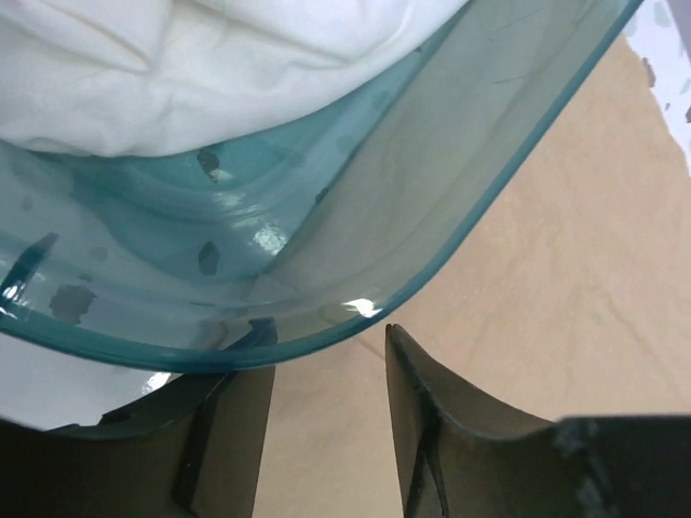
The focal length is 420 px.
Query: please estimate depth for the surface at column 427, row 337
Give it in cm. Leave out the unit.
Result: 22.6
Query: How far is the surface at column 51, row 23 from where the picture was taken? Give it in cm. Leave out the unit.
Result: 11.2
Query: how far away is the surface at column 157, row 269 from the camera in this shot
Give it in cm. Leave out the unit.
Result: 16.1
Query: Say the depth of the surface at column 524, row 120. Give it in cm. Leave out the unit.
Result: 12.3
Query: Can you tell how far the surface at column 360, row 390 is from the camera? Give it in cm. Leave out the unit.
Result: 21.4
